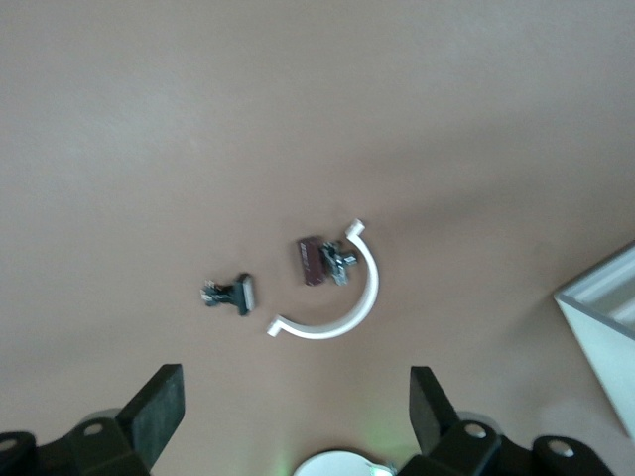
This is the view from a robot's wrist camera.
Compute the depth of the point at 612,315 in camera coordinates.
49.2 cm
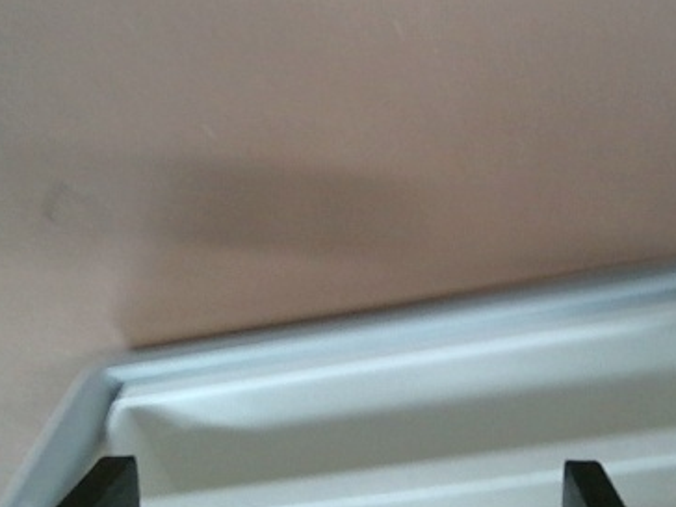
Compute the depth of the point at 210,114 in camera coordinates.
27.0 cm
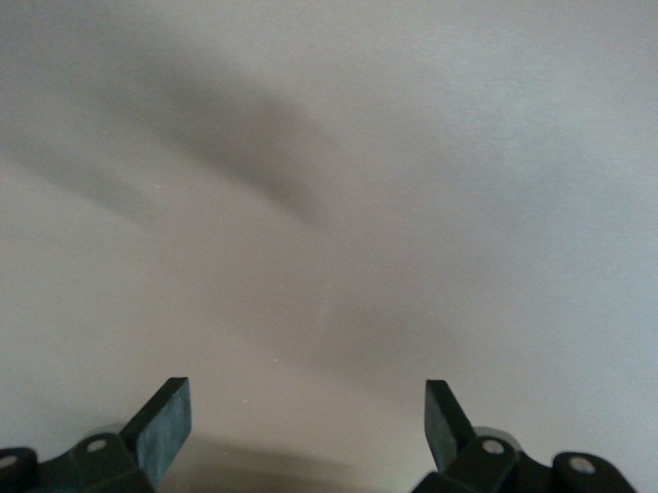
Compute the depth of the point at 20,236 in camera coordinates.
23.6 cm
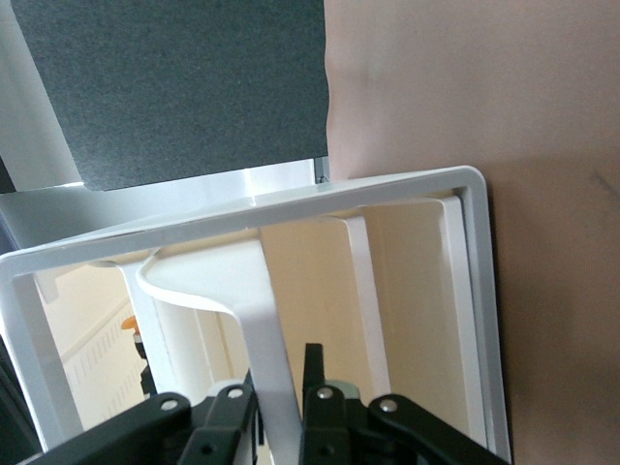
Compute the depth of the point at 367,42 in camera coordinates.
40.2 cm
